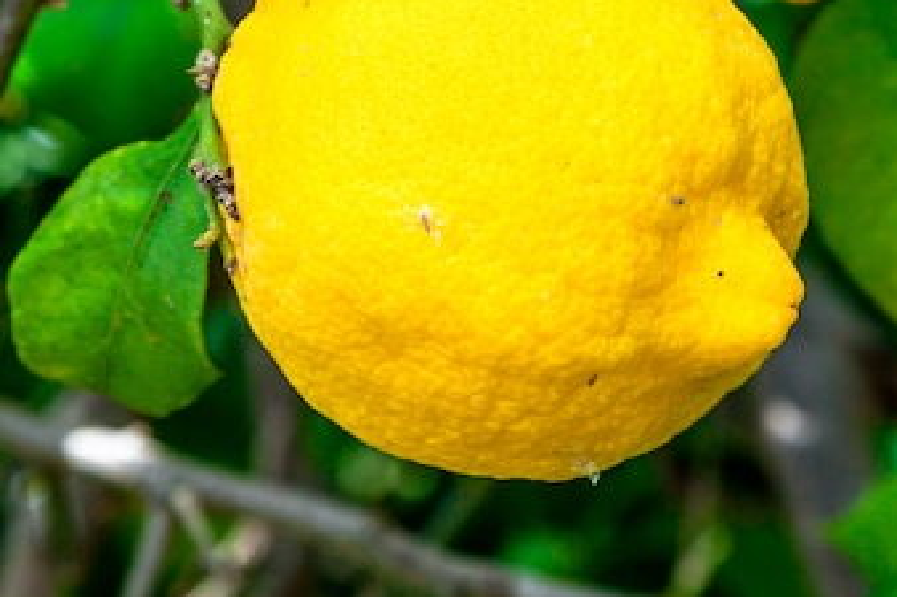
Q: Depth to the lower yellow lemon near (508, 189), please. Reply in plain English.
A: 347 millimetres from the camera.
